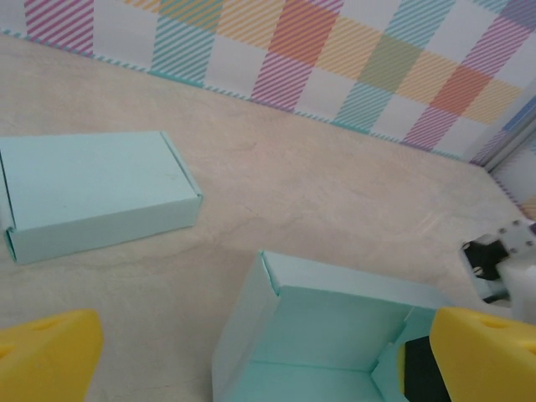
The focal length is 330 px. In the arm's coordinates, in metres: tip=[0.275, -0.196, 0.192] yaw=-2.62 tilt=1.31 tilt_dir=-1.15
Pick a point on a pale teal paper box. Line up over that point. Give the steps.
Pale teal paper box: pixel (80, 192)
Where the gripper would land: below the image
Error right in the image ~ -0.108 m
Error up in the image ~ 0.158 m
Image right, in the arm's axes = (cos(yaw), sin(yaw)) = (cos(-2.62), sin(-2.62)) = (-0.867, -0.498)
Image up, in the arm's axes = (-sin(yaw), cos(yaw)) = (0.498, -0.867)
Move = error right * image right + error up * image up = -0.108 * (-0.867, -0.498) + 0.158 * (0.498, -0.867) = (0.172, -0.083) m
Target = tip + move = (0.275, -0.196) + (0.172, -0.083) = (0.447, -0.279) m
Distance to move = sqrt(0.172**2 + (-0.083)**2) = 0.191 m
Lined up before moving (within 0.02 m)? 0.191 >= 0.02, so no
